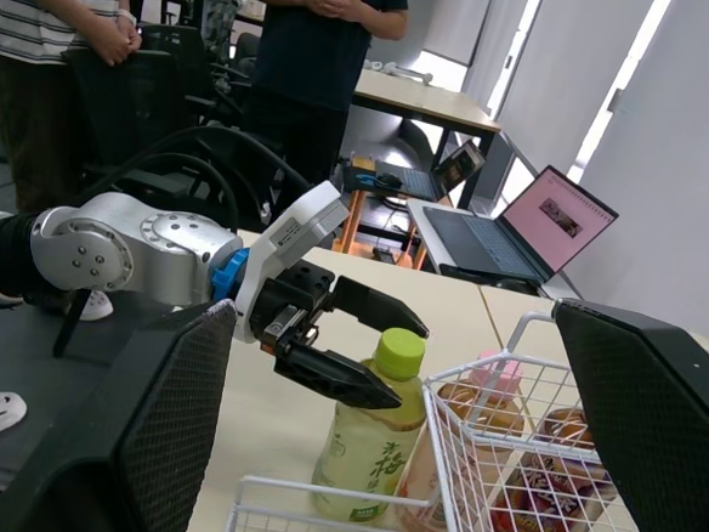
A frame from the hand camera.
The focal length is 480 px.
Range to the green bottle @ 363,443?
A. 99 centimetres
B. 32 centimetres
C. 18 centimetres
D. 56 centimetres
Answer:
B
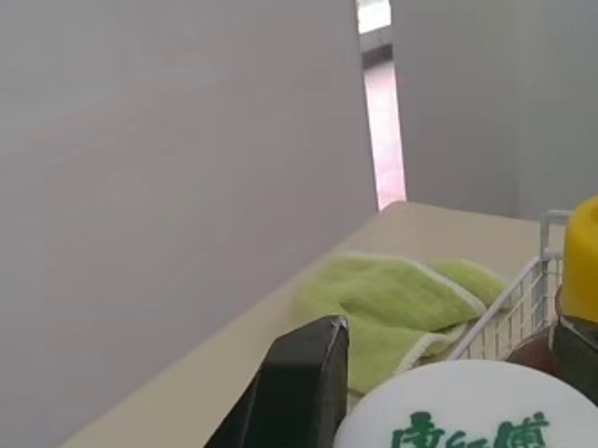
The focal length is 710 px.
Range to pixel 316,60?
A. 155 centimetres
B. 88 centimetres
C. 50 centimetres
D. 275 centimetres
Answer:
B
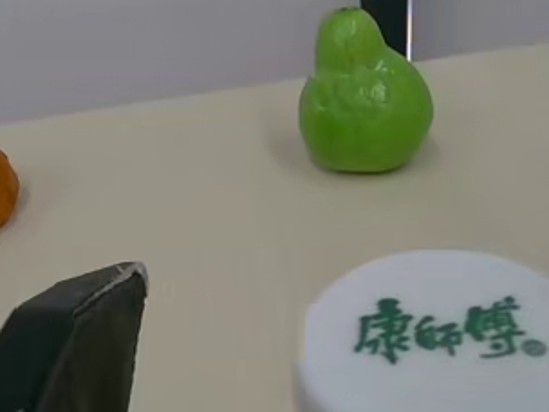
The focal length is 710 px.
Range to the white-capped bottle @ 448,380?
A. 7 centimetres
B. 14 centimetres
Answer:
A
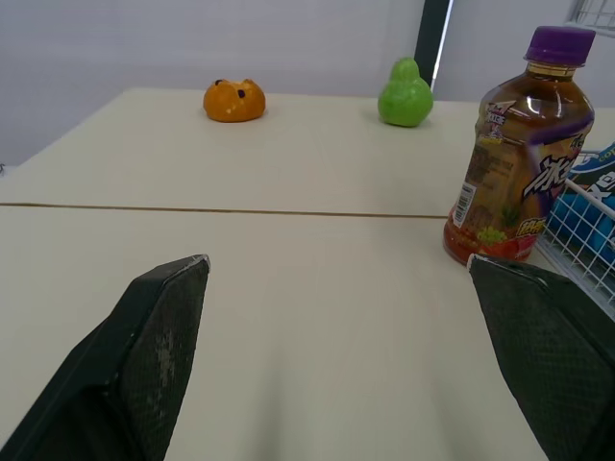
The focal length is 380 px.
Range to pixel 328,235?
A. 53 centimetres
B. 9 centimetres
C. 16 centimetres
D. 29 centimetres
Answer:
D
